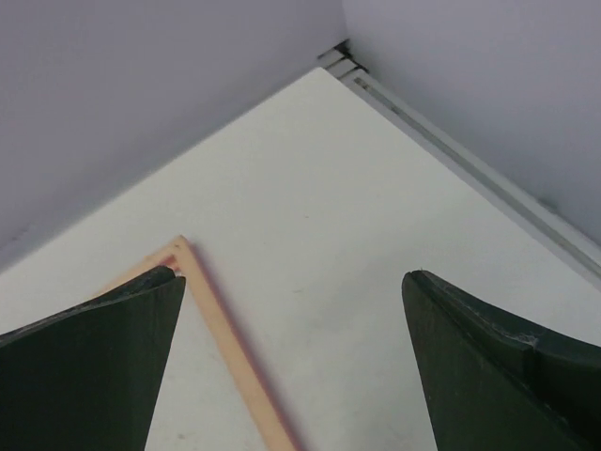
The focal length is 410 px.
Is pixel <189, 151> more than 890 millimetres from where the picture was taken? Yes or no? no
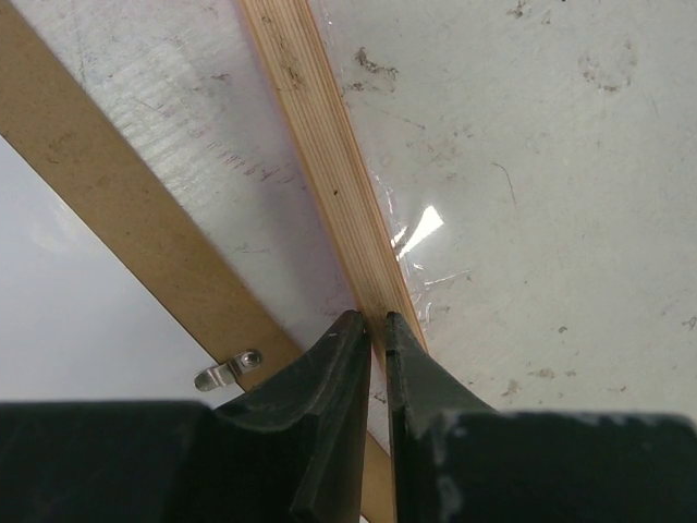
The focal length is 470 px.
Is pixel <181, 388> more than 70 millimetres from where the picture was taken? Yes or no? yes
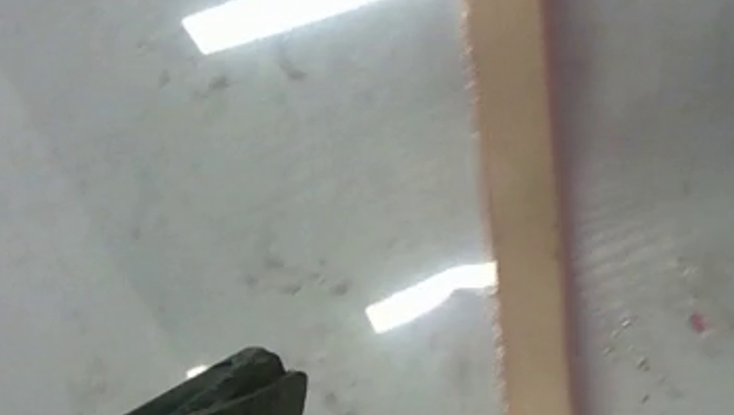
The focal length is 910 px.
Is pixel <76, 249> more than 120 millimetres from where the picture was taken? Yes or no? yes
